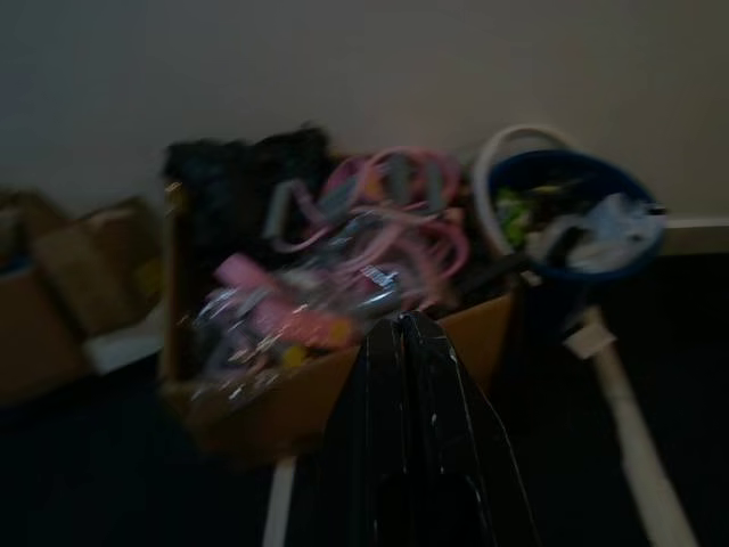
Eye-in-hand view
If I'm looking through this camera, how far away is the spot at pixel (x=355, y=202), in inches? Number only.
27.4
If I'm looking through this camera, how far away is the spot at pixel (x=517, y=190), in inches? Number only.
34.2
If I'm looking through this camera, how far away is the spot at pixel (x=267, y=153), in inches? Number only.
31.3
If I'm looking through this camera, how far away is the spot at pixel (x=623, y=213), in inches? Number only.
31.7
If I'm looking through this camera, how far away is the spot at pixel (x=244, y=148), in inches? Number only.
30.9
